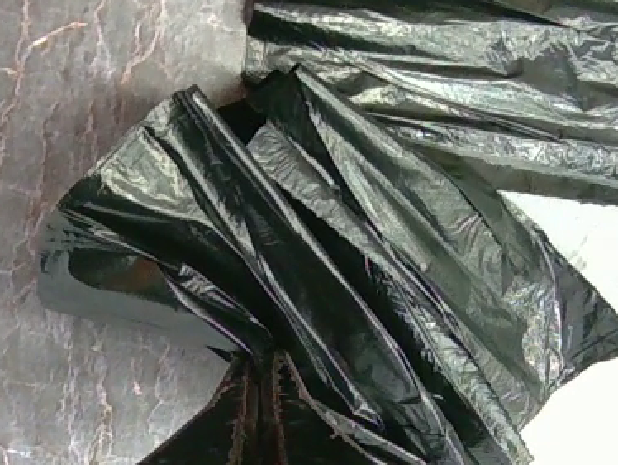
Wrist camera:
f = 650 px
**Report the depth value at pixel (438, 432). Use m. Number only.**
0.143

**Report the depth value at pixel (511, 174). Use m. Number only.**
0.152

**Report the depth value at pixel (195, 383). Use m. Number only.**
0.148

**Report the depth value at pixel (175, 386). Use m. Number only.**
0.147

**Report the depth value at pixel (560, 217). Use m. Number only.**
0.161

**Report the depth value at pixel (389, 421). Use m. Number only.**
0.142

